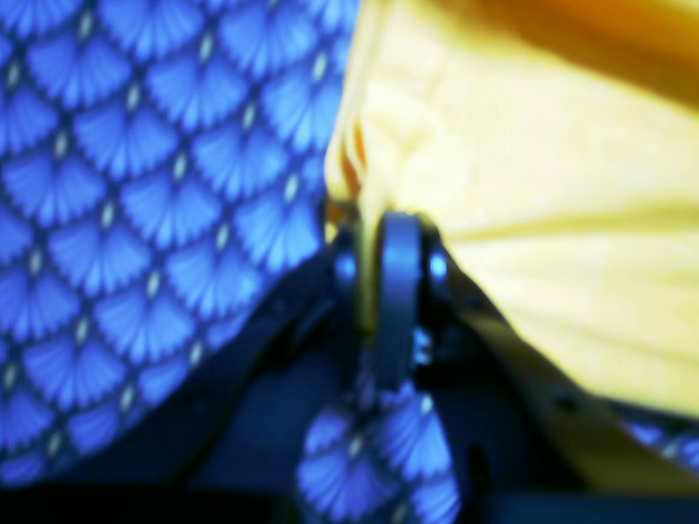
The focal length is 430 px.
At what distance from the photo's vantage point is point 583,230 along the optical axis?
123 millimetres

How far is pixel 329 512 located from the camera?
0.14m

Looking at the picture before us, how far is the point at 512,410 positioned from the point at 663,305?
0.291 ft

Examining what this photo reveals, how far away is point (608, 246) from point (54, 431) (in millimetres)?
185

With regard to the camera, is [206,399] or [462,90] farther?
[462,90]

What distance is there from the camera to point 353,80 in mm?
131

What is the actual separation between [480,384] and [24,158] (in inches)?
6.19

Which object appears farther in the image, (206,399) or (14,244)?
(14,244)

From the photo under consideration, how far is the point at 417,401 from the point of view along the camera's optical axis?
13.3 cm

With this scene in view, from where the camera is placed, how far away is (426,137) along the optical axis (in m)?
0.13

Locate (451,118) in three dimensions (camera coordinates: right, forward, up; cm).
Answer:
(3.1, 12.8, 4.3)

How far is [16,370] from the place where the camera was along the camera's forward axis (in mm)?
147

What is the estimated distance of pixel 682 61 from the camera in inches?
4.69

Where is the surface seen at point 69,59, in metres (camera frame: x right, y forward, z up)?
(-0.090, 0.145, 0.065)

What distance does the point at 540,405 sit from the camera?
6.0 cm

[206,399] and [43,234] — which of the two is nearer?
[206,399]

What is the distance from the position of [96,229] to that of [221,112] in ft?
0.18
